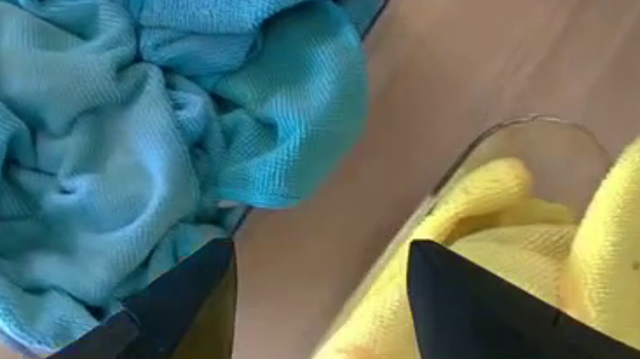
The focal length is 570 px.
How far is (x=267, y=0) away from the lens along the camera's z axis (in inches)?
8.68

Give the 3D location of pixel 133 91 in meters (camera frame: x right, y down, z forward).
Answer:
(-0.076, -0.036, 0.225)

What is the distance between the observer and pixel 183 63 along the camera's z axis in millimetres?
237

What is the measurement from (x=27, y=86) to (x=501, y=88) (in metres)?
0.240

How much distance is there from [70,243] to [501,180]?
0.169 m

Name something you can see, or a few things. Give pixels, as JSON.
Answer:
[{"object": "clear basket", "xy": [482, 138]}]

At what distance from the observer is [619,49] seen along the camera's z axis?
1.057 feet

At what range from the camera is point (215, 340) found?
84mm

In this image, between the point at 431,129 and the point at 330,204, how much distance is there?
0.069 meters

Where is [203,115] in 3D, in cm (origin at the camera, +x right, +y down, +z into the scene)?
(-4.8, -2.6, 22.5)

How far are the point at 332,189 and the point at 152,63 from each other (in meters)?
0.121

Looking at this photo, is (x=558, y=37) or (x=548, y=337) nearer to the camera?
(x=548, y=337)

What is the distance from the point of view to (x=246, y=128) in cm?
23.2

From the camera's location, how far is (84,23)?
0.765 feet

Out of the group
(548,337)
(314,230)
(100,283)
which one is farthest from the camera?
(314,230)

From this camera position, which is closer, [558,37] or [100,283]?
[100,283]

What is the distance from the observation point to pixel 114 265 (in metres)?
0.209

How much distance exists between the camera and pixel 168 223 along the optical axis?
0.710ft
